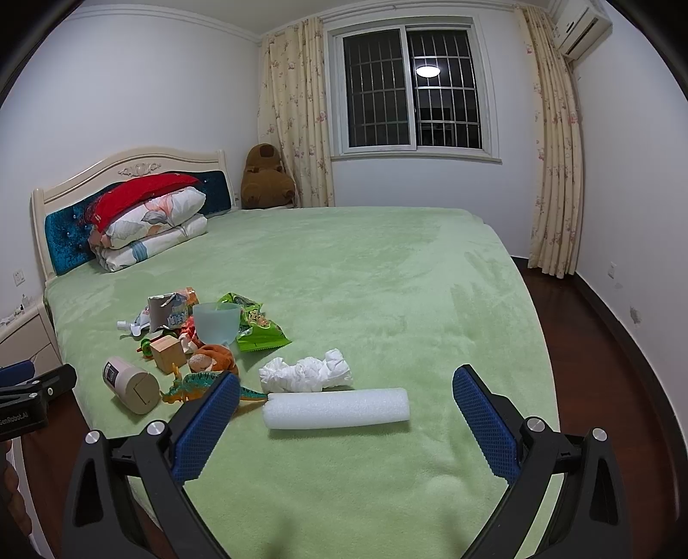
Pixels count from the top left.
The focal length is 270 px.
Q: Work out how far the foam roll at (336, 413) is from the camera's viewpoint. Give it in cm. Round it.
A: 19
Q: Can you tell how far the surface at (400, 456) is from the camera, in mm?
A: 170
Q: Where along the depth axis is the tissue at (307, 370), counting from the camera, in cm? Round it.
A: 23
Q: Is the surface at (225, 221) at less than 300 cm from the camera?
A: yes
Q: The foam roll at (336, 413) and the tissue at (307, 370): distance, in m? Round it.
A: 0.05
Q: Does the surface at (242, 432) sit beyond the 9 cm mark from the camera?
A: yes
